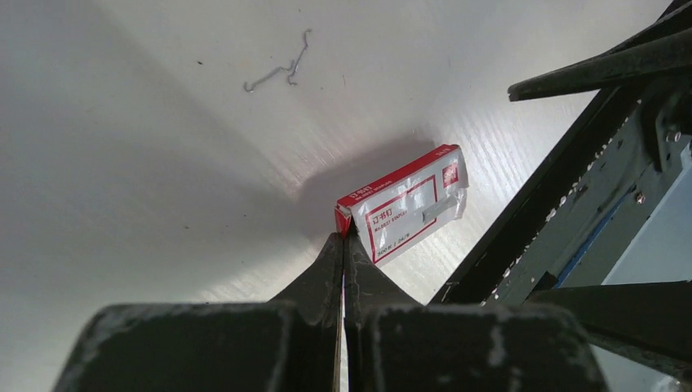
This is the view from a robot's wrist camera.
(1) I want to know how far the spot at x=543, y=198 is from the camera. No need to be exact.
Solution: about 24 centimetres
(2) From the camera's point of view, is the spot at x=570, y=184 or the spot at x=197, y=260 farther away?
Solution: the spot at x=570, y=184
(3) Is the spot at x=37, y=254 further away from the camera than the spot at x=317, y=292? (yes/no)
Solution: yes
(4) How far away does the spot at x=88, y=77 sit from the point where this was shot? No need to be exact.
Solution: about 10 centimetres
(5) how about the spot at x=105, y=144, is it farther than 5 centimetres from the camera
(yes/no)
Solution: yes
